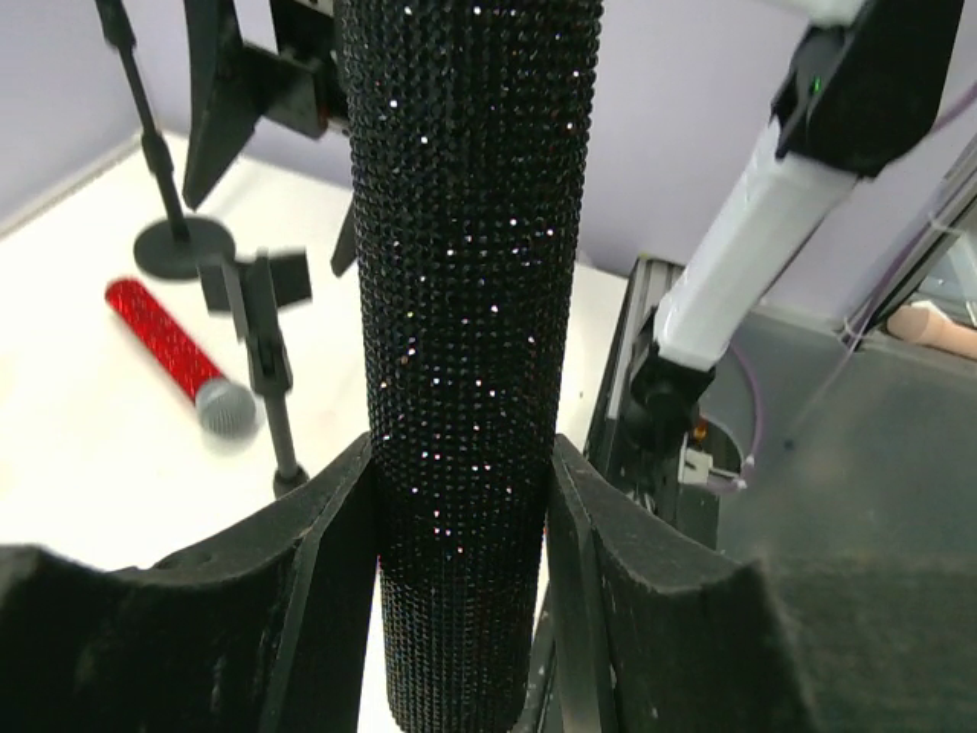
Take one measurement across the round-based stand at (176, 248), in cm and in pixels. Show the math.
Physical size: about 10.9 cm
Edges: (135, 248), (234, 248)
Size in pixels = 234 - 135 = 99 px
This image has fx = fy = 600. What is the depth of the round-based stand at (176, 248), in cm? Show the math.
Depth = focal length * physical size / size in pixels = 600 * 10.9 / 99 = 66.1 cm
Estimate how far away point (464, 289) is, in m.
0.09
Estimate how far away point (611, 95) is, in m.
0.69
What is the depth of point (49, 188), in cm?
75.0
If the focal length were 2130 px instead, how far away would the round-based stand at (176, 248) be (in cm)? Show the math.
Depth = focal length * physical size / size in pixels = 2130 * 10.9 / 99 = 234.5 cm
